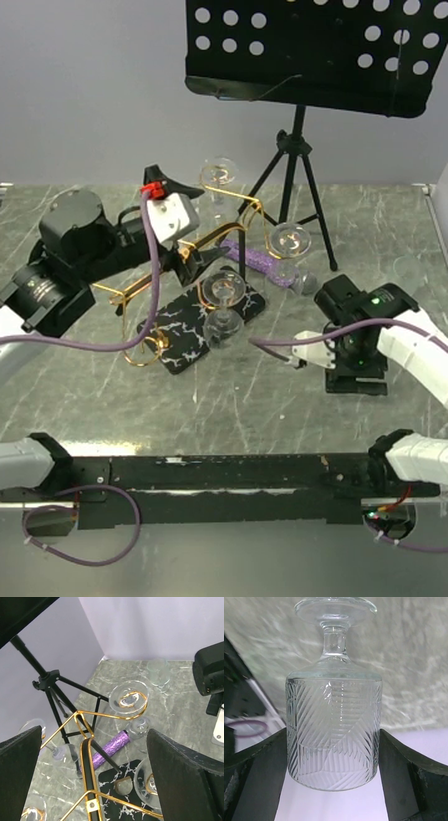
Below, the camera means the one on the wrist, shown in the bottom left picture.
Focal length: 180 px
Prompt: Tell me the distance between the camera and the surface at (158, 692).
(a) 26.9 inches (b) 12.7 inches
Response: a

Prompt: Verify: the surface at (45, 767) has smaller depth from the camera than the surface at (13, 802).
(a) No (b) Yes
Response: a

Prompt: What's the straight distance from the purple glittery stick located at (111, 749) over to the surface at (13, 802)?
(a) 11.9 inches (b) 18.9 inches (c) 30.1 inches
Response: b

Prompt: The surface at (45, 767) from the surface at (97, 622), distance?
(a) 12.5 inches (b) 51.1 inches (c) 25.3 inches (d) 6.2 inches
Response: c

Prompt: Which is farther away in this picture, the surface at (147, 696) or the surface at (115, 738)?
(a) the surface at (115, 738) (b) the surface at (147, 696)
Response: a

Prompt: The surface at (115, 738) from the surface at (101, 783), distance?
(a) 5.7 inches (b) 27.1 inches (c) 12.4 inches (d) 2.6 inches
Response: a

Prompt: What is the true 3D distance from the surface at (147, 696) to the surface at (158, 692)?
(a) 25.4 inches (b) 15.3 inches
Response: b

